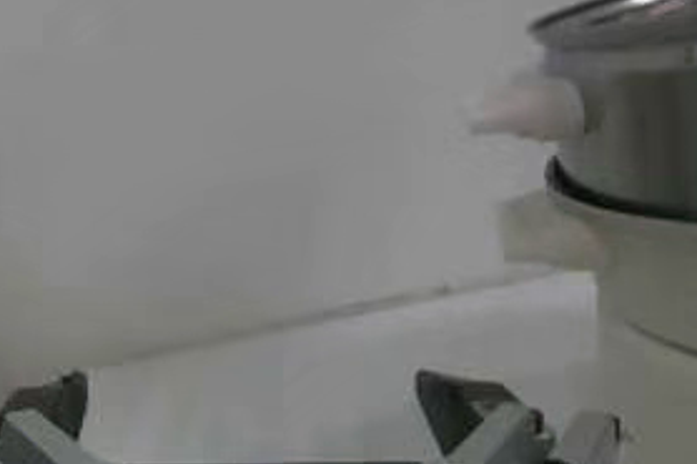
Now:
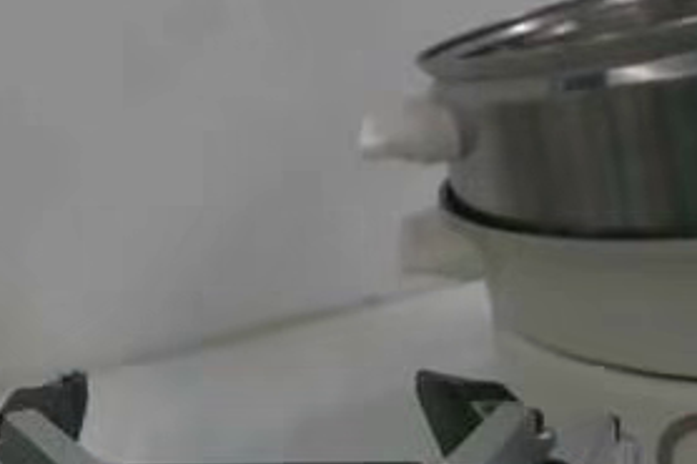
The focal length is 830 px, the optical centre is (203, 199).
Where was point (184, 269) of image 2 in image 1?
[245, 250]
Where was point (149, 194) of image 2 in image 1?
[211, 171]
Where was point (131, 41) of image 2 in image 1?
[198, 11]
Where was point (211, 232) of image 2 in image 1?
[275, 212]
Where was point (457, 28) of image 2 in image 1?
[544, 4]
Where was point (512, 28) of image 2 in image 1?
[621, 0]
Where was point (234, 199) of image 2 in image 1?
[300, 178]
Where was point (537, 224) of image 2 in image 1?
[669, 208]
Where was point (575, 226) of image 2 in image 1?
out of view
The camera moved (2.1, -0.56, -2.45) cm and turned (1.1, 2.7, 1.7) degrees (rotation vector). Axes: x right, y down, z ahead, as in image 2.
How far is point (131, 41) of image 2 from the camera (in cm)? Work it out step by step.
Match in image 1: (198, 11)
Lens distortion: small
With the camera's turn undone = (198, 11) rotated by (-1.1, -2.7, -1.7) degrees = (154, 28)
Disparity in x = 154 - 131 = 23 px
Pixels from centre = 154 - 203 = -49 px
Depth = (focal length * move right - pixels from centre * move ahead) / disparity = (830 * 2.1 - (-49) * (-2.45)) / 23 = (1743 - 120.05) / 23 = 1622.95 / 23 = 70.6 cm
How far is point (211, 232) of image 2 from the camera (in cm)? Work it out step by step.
Match in image 1: (275, 212)
Lens distortion: small
With the camera's turn undone = (275, 212) rotated by (-1.1, -2.7, -1.7) degrees = (236, 226)
Disparity in x = 236 - 211 = 25 px
Pixels from centre = 236 - 203 = 33 px
Depth = (focal length * move right - pixels from centre * move ahead) / disparity = (830 * 2.1 - 33 * (-2.45)) / 25 = (1743 - (-80.85)) / 25 = 1823.85 / 25 = 73.0 cm
